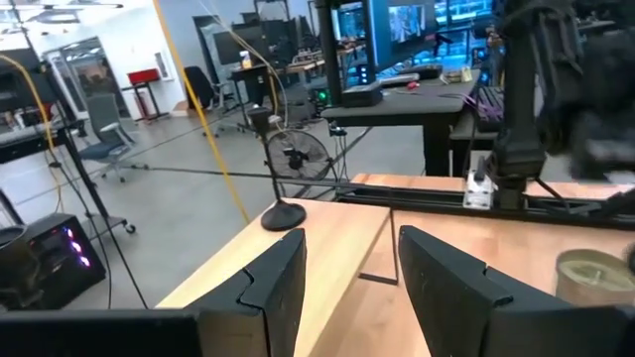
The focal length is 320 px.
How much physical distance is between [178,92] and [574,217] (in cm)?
625.4

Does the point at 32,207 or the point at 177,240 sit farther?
the point at 32,207

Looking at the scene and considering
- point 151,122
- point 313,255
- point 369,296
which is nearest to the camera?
point 313,255

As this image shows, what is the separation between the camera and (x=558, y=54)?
1.353ft

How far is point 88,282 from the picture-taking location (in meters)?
2.072

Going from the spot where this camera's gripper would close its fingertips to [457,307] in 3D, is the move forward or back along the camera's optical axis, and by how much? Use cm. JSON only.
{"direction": "back", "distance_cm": 4.0}

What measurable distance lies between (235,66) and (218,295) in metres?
4.878

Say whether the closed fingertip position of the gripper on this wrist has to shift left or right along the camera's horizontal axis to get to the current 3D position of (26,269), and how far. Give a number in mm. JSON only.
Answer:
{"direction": "left", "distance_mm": 188}

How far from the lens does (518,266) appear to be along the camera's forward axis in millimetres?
518

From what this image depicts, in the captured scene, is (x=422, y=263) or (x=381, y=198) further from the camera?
(x=381, y=198)

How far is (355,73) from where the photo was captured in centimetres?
111.7

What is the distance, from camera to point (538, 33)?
0.434m

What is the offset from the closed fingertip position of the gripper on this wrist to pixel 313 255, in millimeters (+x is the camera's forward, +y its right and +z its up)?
(286, -19, -71)

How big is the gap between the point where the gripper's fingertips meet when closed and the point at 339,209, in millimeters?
378

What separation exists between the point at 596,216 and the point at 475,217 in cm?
19.6

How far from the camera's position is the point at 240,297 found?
0.204ft

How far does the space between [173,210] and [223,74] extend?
2759 mm

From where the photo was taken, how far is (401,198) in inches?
29.43

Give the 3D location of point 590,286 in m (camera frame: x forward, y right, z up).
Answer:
(0.356, 0.303, -0.117)

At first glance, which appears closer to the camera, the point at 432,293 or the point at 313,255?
the point at 432,293

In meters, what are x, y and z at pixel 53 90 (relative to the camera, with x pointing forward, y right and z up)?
(2.053, -1.727, 0.591)

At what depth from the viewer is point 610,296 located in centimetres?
34.9

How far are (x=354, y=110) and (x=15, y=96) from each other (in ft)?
7.591

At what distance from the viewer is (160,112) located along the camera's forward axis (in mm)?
5886

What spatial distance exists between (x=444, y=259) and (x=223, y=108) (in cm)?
540.1

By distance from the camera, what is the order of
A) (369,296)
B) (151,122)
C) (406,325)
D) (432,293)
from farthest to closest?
(151,122), (369,296), (406,325), (432,293)

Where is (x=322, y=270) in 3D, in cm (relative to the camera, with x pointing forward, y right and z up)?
(36.7, 0.3, -10.1)
